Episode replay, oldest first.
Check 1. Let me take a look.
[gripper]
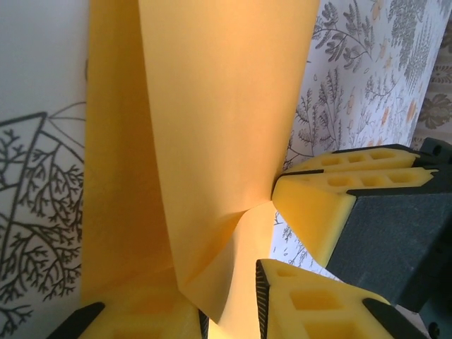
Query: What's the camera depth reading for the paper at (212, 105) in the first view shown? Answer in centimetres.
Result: 8.6 centimetres
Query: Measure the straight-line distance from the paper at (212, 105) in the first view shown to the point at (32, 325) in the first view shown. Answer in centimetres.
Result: 7.3 centimetres
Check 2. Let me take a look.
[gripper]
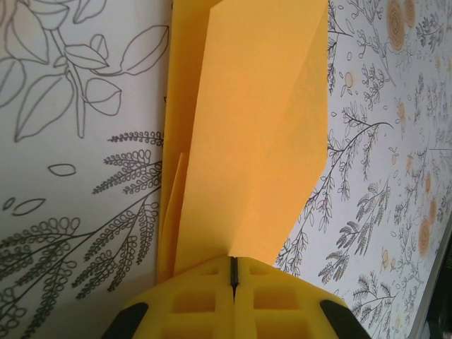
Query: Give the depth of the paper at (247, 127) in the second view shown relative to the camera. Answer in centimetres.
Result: 10.1 centimetres
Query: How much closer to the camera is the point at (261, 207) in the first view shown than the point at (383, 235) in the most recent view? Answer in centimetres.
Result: 6.9 centimetres
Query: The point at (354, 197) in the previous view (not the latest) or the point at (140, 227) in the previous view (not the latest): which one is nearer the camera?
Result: the point at (140, 227) in the previous view (not the latest)
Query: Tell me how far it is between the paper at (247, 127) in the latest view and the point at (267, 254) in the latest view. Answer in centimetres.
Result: 5.3 centimetres
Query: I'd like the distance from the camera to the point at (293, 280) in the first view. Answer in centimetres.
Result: 7.3 centimetres
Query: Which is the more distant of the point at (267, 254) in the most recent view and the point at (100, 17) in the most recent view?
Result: the point at (267, 254) in the most recent view
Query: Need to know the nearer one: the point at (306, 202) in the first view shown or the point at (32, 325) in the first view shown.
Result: the point at (32, 325) in the first view shown
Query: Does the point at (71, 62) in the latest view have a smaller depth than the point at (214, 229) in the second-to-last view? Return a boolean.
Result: true
